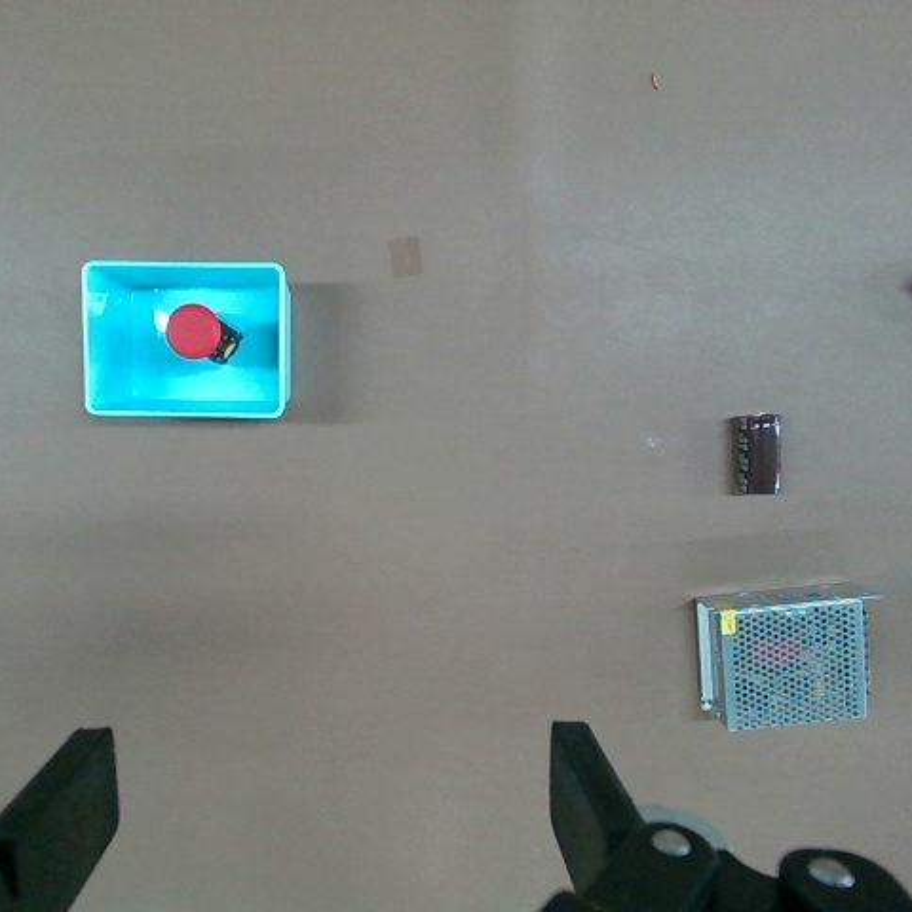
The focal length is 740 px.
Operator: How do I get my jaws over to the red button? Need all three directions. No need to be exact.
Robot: 0.12m left, 0.13m up and 0.36m forward
